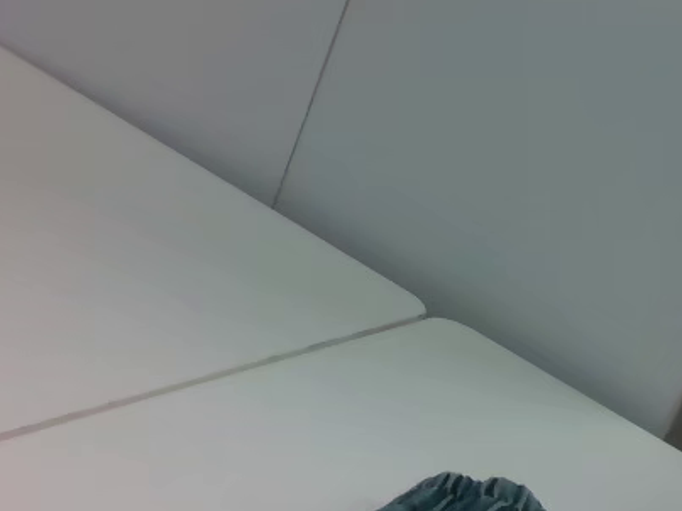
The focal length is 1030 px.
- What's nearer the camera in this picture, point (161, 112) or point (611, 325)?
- Point (611, 325).
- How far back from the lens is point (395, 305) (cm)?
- 79.1 centimetres.
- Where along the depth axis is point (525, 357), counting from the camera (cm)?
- 81.1 centimetres.
